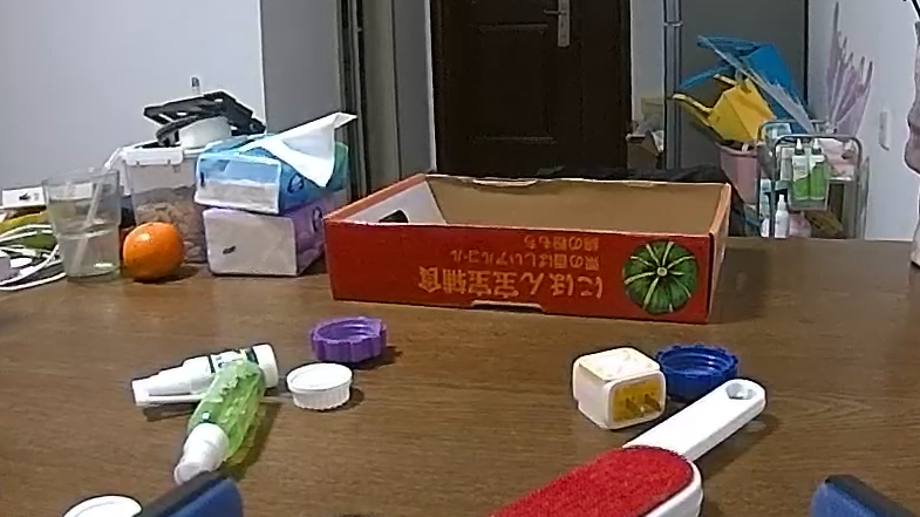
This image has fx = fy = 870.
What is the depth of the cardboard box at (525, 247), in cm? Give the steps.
Physical size ≈ 32.9 cm
Edges: (326, 241), (722, 253)
Size in pixels = √((722 - 326)² + (253 - 241)²) = 396 px
Depth = focal length × physical size / size in pixels = 870 × 32.9 / 396 = 72.3 cm
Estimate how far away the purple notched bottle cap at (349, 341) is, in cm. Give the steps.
Physical size ≈ 5.3 cm
Edges: (311, 341), (386, 341)
Size in pixels = 386 - 311 = 75 px
Depth = focal length × physical size / size in pixels = 870 × 5.3 / 75 = 61.5 cm
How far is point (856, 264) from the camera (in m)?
0.813
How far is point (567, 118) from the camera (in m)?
5.126
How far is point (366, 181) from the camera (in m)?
4.262
